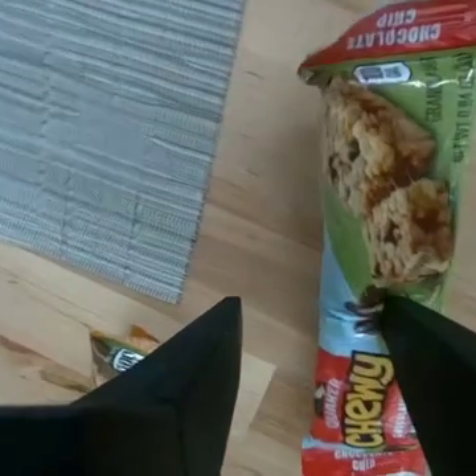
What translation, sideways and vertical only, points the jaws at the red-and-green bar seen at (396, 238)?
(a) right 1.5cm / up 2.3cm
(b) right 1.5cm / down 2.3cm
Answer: (a) right 1.5cm / up 2.3cm
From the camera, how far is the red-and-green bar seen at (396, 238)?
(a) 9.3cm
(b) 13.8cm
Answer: (a) 9.3cm
